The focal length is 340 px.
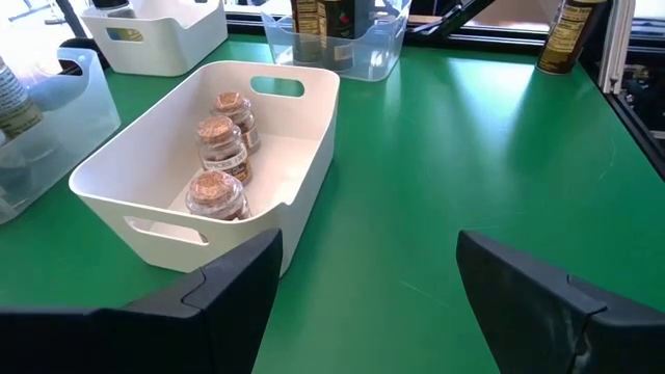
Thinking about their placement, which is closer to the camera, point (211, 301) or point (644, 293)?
point (211, 301)

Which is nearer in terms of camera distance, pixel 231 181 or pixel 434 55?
pixel 231 181

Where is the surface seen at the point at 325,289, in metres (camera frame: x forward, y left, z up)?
(0.239, 0.007, -0.070)

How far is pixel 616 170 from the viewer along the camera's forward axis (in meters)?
0.325

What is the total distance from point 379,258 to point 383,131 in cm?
17.1

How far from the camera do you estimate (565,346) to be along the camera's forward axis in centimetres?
6.2

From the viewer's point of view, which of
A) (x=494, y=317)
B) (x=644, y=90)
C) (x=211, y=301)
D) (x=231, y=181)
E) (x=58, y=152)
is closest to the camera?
(x=211, y=301)

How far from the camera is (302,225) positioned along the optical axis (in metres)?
0.266

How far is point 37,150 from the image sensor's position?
298mm

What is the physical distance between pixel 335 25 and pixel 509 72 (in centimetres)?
25.9

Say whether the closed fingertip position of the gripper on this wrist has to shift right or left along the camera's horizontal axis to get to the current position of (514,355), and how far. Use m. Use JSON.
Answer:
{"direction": "right", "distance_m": 0.032}

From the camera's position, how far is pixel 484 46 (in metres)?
0.532

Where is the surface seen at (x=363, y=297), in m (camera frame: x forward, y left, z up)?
(0.234, -0.019, -0.074)

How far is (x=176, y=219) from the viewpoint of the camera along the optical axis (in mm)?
183

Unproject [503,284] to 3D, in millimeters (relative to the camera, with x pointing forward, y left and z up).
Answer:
(81, -41, -23)

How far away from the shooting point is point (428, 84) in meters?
0.457

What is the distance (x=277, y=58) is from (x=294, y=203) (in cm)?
35.5

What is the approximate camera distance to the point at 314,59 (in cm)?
46.9

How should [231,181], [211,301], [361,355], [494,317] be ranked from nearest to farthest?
[211,301], [494,317], [361,355], [231,181]

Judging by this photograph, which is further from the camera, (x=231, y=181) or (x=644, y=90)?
(x=644, y=90)

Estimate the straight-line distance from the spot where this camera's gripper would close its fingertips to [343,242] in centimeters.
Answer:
15.9

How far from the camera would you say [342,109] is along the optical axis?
41.3 centimetres

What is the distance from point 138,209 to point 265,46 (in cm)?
45.2

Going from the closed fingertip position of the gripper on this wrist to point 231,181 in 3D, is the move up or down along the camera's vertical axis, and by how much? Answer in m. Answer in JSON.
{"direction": "up", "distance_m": 0.025}

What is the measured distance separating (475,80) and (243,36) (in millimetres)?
398

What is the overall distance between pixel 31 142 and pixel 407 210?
13.15 inches

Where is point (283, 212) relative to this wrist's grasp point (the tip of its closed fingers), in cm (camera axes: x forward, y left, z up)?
(8.9, 4.1, 0.6)
